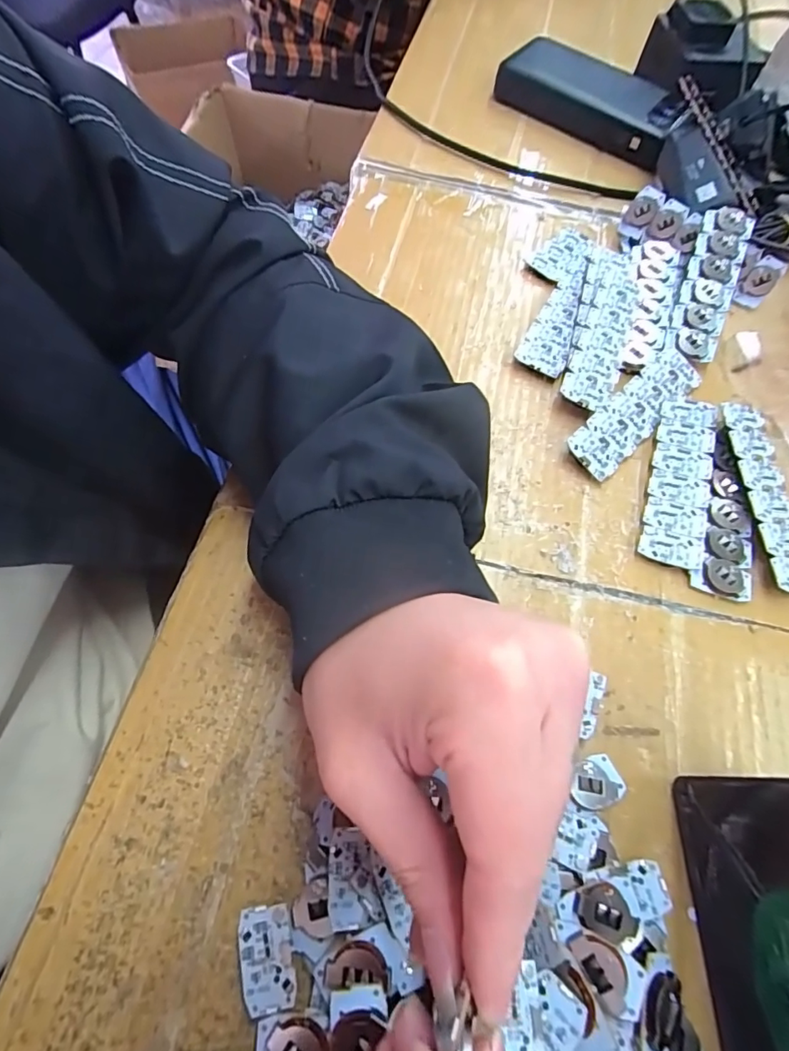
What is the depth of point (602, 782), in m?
0.196
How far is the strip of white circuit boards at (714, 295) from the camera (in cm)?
31.2
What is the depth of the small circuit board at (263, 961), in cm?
16.8
